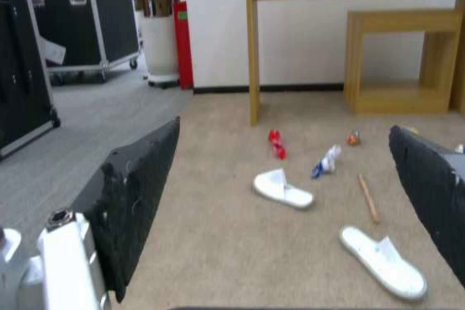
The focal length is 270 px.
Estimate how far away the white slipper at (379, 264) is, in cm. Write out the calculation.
True size ≈ 9.3 cm
Edge pixels: (371, 273), (395, 250)
Size in pixels = √((395 - 371)² + (273 - 250)²) = 33 px
Distance = focal length · true size / size in pixels = 270 · 9.3 / 33 = 76.1 cm
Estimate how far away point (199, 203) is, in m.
1.095
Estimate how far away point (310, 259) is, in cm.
83.5
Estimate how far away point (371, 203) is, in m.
0.998
